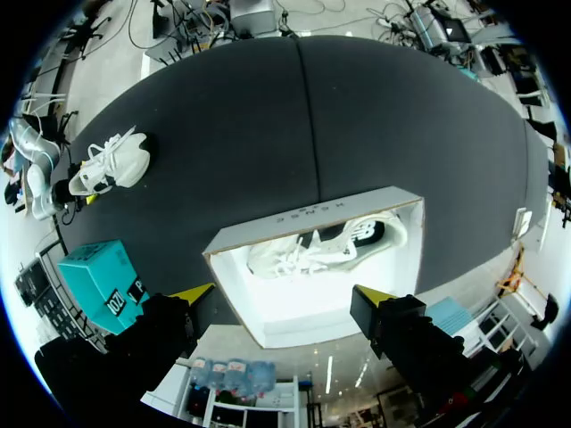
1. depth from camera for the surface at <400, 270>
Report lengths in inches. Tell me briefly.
The depth of the surface at <400, 270> is 15in.
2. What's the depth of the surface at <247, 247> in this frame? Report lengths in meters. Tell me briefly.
The z-distance from the camera to the surface at <247, 247> is 0.38m.
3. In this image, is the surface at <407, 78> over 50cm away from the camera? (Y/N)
N
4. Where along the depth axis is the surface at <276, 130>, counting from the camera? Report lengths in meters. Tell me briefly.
The camera is separated from the surface at <276, 130> by 0.31m.
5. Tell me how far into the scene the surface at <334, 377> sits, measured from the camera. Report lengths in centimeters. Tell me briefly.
The estimated depth of the surface at <334, 377> from the camera is 200cm.
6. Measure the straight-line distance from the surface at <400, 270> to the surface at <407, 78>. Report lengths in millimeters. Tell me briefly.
Straight-line distance, the surface at <400, 270> to the surface at <407, 78>: 445mm.
